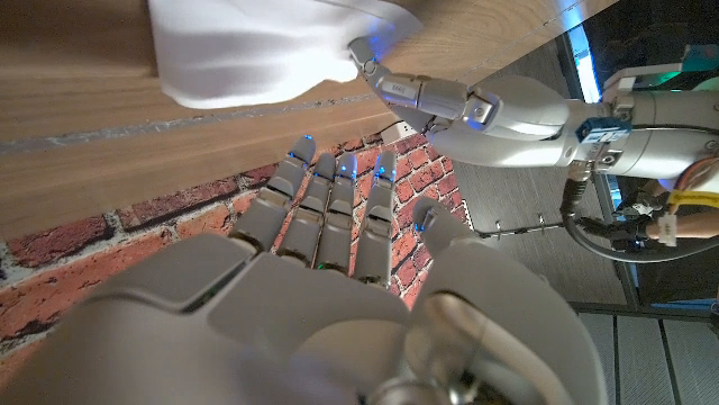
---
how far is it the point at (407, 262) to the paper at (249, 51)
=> Roughly 68.9 centimetres in a straight line.
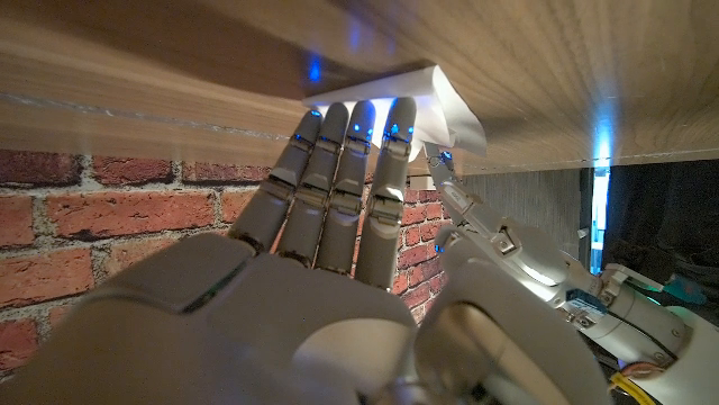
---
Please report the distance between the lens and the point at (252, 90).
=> Depth: 14.2 centimetres.
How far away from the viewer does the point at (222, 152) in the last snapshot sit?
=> Its depth is about 33.0 centimetres.
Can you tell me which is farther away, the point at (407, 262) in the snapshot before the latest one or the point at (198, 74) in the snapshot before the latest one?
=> The more distant is the point at (407, 262) in the snapshot before the latest one.
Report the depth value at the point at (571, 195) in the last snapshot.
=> Roughly 161.0 centimetres from the viewpoint.
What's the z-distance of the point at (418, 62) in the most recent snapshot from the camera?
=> Roughly 11.5 centimetres from the viewpoint.
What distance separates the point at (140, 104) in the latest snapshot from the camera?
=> 15.8 centimetres from the camera.
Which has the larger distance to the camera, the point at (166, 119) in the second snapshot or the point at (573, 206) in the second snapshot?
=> The point at (573, 206) in the second snapshot sits farther back.
